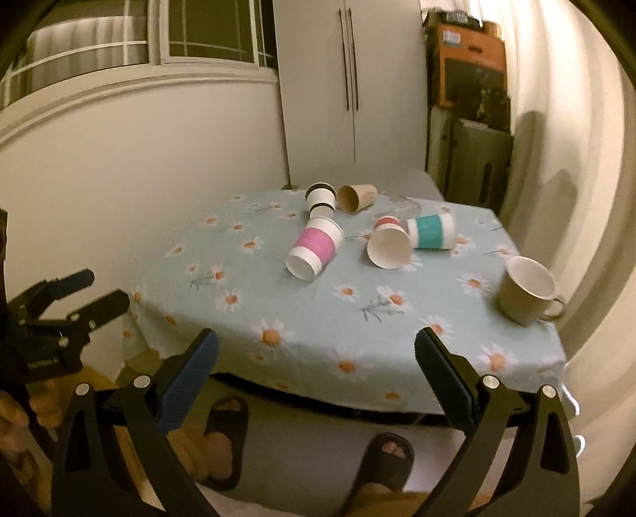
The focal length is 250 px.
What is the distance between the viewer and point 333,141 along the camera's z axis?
1555 millimetres

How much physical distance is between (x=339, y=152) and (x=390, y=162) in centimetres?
36.9

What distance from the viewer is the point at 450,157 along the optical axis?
41.04 inches

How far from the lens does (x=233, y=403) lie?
0.57 metres

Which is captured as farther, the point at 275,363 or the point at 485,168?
the point at 485,168

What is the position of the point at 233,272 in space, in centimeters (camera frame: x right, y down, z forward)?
(-14.6, 1.3, 42.0)

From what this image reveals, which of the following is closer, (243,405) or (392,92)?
(243,405)

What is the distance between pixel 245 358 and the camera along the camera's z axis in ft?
1.12

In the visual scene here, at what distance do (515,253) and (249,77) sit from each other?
149.1cm

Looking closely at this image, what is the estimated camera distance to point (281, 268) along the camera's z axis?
41.9cm

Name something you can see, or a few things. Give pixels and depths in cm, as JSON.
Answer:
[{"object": "bench", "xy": [318, 342], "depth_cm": 29.3}]

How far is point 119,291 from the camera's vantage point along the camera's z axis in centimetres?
13.0

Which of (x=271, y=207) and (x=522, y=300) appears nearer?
(x=522, y=300)

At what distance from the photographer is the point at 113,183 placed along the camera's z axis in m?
0.53

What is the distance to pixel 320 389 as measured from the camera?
33.4cm

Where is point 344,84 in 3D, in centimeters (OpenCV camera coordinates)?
(18.9, -118.8, 127.5)

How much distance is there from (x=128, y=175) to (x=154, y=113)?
0.823 feet

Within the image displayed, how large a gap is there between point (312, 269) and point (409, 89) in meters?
1.52
